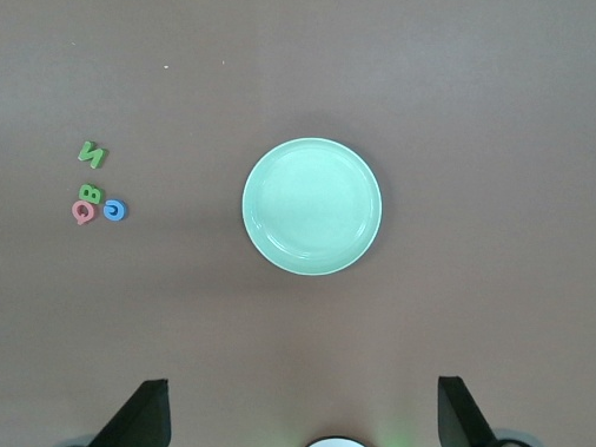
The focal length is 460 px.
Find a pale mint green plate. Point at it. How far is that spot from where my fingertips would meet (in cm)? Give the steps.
Where the fingertips would meet: at (303, 386), depth ≈ 16.4 cm
Pale mint green plate: at (311, 197), depth ≈ 66.6 cm
Forward = object depth - fingertip depth = 66.6 - 16.4 = 50.2 cm
Right of the fingertips ≈ -2.1 cm
Down from the fingertips ≈ -9.3 cm
Total distance = √(forward² + right² + down²) = √(50.2² + (-2.1)² + (-9.3)²) = 51.1 cm
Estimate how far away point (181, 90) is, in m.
0.64
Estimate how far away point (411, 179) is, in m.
0.66
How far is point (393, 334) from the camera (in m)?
0.71
